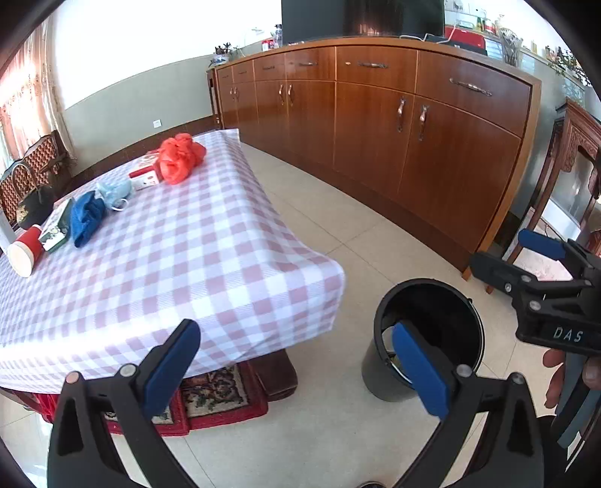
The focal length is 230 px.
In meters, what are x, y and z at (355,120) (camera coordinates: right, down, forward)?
(0.256, -0.569, 0.817)

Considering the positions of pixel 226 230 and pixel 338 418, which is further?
pixel 338 418

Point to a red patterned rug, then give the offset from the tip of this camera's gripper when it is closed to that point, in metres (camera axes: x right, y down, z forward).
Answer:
(210, 398), offset (-0.179, 0.269, 0.270)

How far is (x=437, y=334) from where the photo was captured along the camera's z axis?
0.466m

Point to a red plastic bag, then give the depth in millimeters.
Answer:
[180, 157], 293 millimeters

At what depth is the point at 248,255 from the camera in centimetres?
18.6

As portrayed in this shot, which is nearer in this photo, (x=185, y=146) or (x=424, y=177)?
(x=185, y=146)

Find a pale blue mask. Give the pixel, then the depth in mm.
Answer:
(115, 192), 260 mm

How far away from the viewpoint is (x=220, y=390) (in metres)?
0.414

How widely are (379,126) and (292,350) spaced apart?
2.754 feet

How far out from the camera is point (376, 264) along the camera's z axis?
78.5 cm

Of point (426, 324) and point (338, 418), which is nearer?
point (338, 418)

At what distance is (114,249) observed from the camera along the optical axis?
0.683ft

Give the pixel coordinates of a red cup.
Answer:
(24, 250)

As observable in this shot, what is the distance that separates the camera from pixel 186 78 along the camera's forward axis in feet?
5.742

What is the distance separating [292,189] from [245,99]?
0.934m

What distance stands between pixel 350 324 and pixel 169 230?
548mm

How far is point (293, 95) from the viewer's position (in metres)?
1.016

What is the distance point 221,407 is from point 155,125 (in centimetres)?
272.5

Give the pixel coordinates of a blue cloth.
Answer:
[86, 222]

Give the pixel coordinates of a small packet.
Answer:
(56, 225)

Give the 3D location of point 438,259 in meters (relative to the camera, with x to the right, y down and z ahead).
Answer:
(0.572, 0.014, 0.784)

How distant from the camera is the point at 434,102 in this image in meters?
0.507
